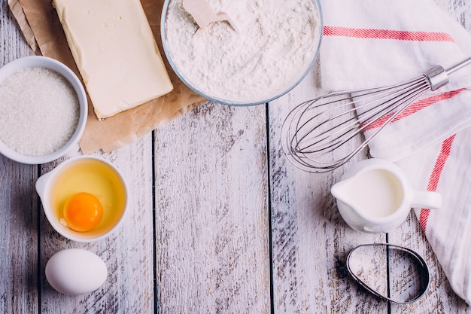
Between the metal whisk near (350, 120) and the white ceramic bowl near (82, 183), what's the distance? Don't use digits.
twenty-six centimetres
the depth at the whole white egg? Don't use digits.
sixty-six centimetres
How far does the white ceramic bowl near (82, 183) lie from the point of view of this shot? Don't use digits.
seventy centimetres
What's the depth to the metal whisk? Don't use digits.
seventy-three centimetres
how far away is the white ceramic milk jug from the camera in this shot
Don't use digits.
sixty-nine centimetres
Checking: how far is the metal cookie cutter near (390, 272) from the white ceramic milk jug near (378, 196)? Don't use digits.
nine centimetres
